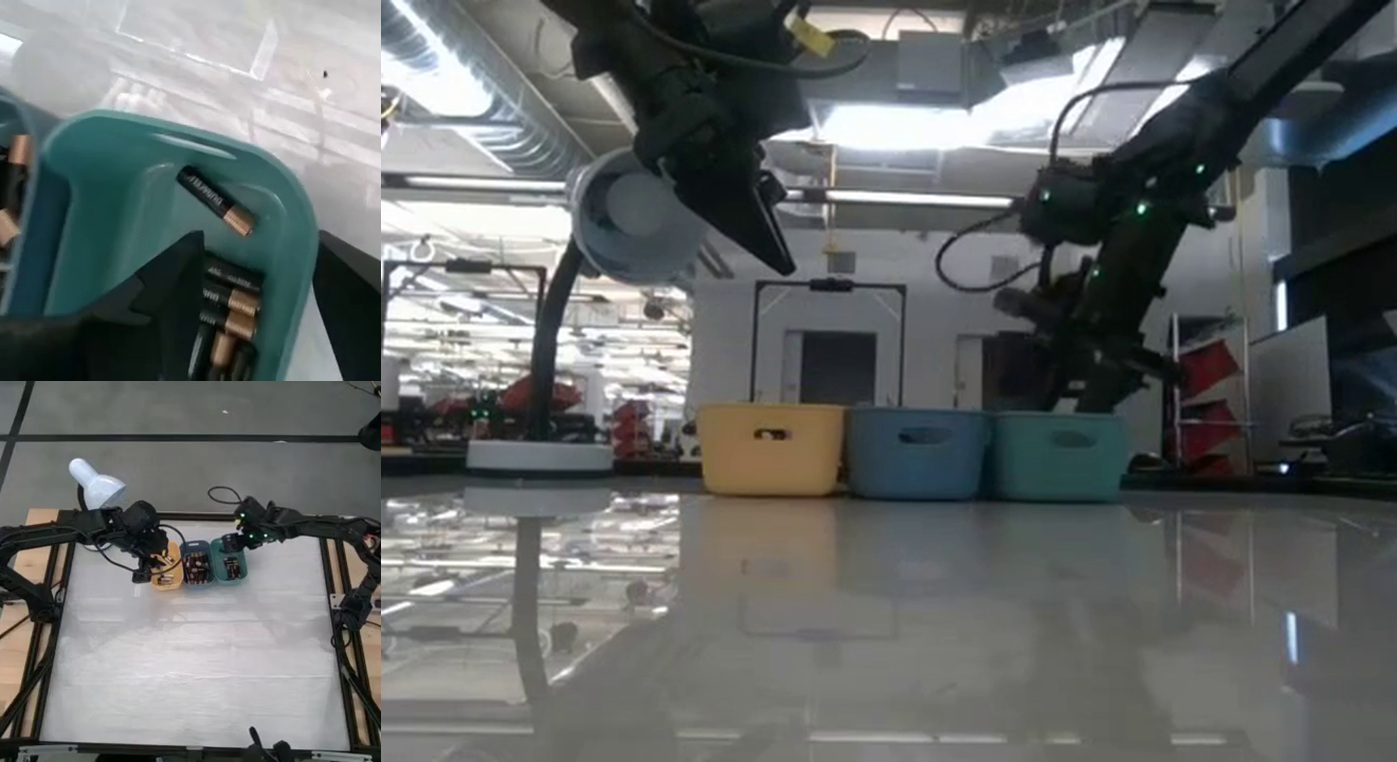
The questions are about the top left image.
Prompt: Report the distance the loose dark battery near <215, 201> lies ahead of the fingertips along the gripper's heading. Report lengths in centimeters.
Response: About 4.3 cm

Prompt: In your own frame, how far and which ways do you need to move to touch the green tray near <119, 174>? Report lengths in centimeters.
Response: 6.0 cm left, 0.8 cm up, 5.4 cm forward

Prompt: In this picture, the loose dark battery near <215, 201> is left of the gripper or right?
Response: Left

